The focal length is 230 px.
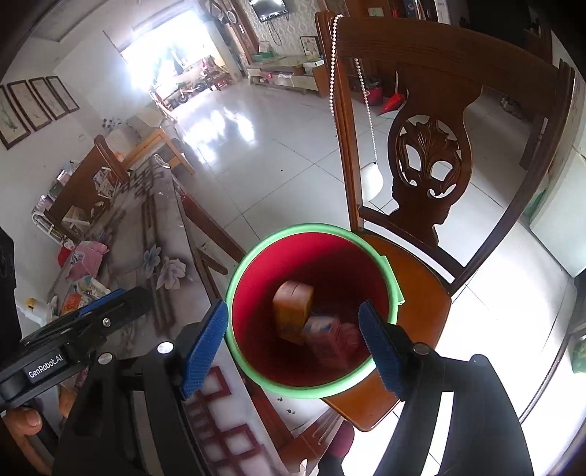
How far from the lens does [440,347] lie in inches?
26.75

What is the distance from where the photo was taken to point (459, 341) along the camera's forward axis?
660 millimetres

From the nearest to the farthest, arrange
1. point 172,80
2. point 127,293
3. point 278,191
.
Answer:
1. point 127,293
2. point 278,191
3. point 172,80

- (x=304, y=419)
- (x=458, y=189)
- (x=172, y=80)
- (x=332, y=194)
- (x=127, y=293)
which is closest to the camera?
(x=127, y=293)

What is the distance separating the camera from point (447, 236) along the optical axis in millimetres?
889

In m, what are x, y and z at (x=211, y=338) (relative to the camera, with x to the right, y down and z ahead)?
(-0.037, 0.041, 0.090)

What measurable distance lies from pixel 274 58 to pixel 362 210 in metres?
3.283

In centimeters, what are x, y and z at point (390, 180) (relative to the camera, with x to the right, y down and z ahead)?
(56.8, -38.5, 118.5)

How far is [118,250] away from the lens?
0.388 metres

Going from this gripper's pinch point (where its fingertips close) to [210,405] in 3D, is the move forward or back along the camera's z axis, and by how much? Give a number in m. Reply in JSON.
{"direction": "forward", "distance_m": 0.047}

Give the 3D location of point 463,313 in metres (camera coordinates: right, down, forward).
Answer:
(0.704, 0.277, 0.705)

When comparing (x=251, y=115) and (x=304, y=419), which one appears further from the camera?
(x=251, y=115)

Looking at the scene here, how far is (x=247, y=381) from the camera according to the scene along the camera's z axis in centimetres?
26.6

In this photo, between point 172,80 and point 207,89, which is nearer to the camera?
point 172,80

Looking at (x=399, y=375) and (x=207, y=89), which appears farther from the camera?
(x=207, y=89)

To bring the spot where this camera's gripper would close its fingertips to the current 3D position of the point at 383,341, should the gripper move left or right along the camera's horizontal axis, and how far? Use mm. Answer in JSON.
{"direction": "right", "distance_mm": 36}

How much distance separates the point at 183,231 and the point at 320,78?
227.4 centimetres

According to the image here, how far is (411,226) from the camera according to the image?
0.451 meters

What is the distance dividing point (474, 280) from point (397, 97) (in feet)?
4.849

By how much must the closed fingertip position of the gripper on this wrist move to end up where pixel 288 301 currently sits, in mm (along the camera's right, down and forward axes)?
(-9, 58, 257)

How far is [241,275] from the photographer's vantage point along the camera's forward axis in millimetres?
339

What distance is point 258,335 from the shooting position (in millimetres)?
352

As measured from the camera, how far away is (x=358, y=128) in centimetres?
152.3

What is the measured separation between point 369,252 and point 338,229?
58 millimetres

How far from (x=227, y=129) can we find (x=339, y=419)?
2.682m

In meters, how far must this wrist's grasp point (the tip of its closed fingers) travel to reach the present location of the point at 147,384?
0.092

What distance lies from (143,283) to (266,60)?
11.733 feet
